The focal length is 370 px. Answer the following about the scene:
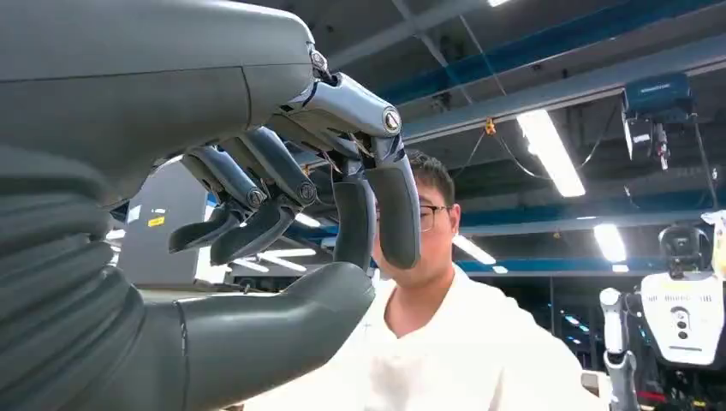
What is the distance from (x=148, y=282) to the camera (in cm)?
63.0

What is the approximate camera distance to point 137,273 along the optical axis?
0.664 meters
